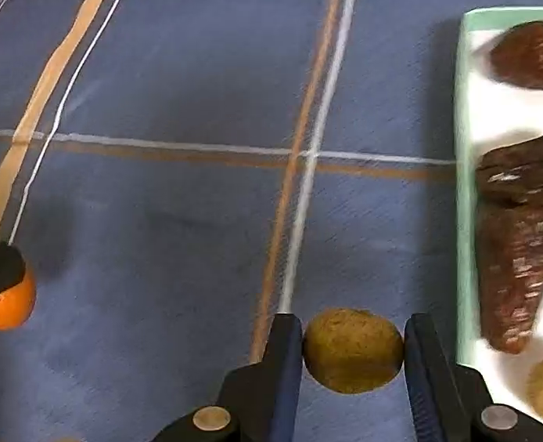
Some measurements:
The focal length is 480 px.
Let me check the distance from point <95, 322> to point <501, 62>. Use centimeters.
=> Just about 24.2 centimeters.
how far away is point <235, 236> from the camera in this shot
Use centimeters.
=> It's about 23.1 centimeters away.
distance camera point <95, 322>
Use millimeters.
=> I'd estimate 240 millimeters.
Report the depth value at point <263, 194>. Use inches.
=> Close to 9.2 inches.
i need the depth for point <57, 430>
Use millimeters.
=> Somewhere near 223 millimeters.
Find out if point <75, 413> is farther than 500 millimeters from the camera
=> no
